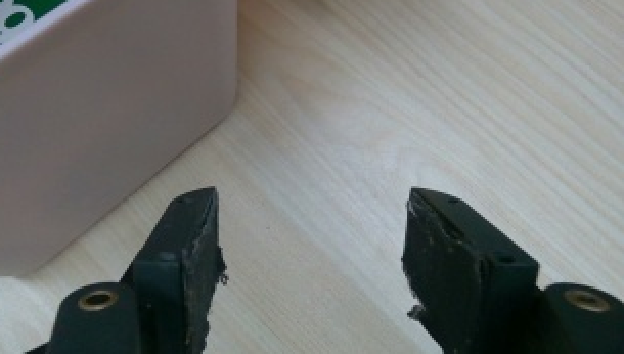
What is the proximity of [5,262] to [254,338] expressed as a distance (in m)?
0.11

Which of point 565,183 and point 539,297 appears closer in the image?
point 539,297

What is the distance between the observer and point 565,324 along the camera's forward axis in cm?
6.5

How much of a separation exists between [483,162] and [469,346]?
0.593ft

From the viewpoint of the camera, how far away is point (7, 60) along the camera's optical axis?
3.62 inches

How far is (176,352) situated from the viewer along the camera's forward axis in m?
0.07

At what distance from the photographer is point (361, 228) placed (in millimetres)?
222

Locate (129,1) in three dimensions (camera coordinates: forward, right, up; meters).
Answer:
(0.108, -0.045, 0.044)

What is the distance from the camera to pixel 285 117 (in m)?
0.23

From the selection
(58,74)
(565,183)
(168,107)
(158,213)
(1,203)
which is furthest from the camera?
(565,183)

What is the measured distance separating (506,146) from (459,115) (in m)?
0.03

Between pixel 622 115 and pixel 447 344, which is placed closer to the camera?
pixel 447 344

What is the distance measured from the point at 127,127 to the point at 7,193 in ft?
0.15

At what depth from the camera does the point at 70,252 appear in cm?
19.7

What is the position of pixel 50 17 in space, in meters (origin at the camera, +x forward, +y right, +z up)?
(0.095, -0.058, 0.036)

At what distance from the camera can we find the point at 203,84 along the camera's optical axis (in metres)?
0.18

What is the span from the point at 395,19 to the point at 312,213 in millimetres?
127

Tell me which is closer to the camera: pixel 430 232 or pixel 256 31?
pixel 430 232

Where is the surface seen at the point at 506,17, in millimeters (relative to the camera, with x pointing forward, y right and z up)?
(275, 114, 94)

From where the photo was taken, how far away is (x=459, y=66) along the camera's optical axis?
0.26 metres

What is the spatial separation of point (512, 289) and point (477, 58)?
8.53 inches

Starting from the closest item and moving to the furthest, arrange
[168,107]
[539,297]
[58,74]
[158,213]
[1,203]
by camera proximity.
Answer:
[539,297] < [58,74] < [1,203] < [168,107] < [158,213]

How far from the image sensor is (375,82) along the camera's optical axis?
249 millimetres
